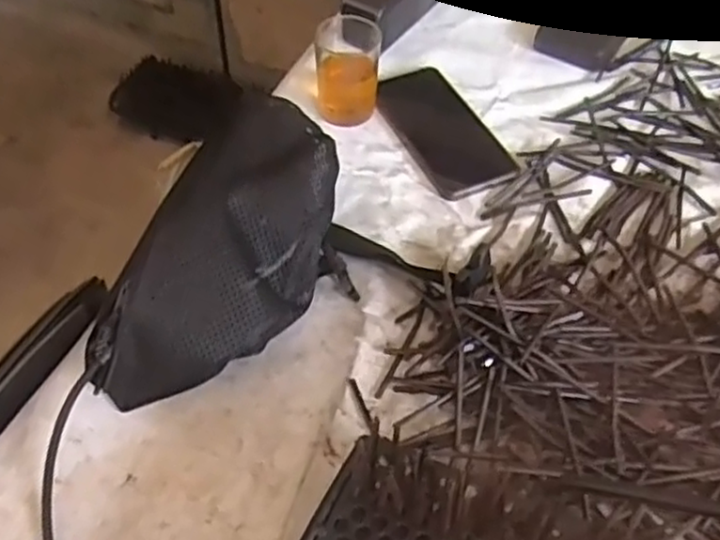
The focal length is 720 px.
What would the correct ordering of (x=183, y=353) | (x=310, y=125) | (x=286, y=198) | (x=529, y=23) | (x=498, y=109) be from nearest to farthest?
1. (x=183, y=353)
2. (x=286, y=198)
3. (x=310, y=125)
4. (x=498, y=109)
5. (x=529, y=23)

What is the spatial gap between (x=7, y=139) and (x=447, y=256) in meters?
1.311

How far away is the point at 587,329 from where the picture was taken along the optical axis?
20.40 inches

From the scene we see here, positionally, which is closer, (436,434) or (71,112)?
(436,434)

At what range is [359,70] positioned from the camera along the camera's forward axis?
2.130 ft

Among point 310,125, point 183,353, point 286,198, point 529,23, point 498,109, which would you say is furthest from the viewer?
point 529,23

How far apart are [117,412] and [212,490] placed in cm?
8.9

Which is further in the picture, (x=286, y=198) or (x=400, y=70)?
(x=400, y=70)

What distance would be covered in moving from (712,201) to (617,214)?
8.7cm

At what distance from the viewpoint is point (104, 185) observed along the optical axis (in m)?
1.485

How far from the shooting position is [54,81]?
5.233 feet

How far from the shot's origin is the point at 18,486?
17.30 inches

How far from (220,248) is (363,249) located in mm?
140

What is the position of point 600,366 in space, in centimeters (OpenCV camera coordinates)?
(16.9, 6.8, 50.9)

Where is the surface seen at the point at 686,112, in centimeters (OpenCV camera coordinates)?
(31.0, -15.0, 68.5)

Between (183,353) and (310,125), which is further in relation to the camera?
(310,125)

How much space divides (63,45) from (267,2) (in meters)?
0.501

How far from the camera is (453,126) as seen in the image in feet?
2.218

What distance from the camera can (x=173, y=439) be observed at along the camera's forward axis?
18.66 inches

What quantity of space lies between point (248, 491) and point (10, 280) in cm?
103.4

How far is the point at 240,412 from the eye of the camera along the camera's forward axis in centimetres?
48.5

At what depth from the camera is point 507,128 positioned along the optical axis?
67.3cm

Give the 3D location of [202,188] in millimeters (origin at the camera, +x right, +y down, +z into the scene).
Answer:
(-104, -54, 476)
